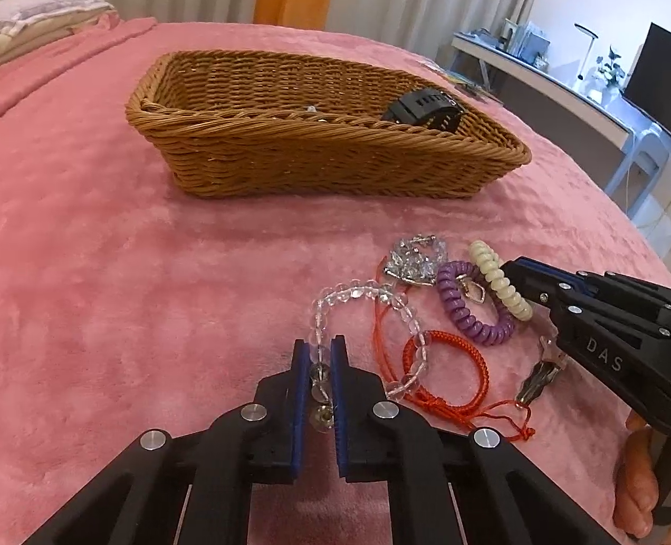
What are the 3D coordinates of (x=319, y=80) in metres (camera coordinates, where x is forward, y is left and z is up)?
(0.276, 0.013, 0.186)

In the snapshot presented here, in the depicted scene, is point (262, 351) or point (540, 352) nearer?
point (262, 351)

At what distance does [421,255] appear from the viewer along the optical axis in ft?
0.58

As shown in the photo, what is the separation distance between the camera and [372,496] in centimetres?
9.2

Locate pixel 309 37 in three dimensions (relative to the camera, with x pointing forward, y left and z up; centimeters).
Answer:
(81.8, 7.3, 73.3)

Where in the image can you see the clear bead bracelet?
(353, 294)

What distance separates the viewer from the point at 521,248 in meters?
0.22

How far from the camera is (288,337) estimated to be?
129mm

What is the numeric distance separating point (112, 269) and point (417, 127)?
0.17 meters

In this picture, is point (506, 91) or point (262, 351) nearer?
point (262, 351)

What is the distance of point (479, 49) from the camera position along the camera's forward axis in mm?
1410

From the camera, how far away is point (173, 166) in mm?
150

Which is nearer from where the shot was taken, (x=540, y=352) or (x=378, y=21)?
(x=540, y=352)

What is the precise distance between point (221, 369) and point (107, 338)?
50 millimetres

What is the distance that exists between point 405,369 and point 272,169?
12.4 centimetres

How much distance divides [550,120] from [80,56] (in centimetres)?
212.8

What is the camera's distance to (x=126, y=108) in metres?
0.12

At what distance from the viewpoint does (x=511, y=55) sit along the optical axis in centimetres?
148.2
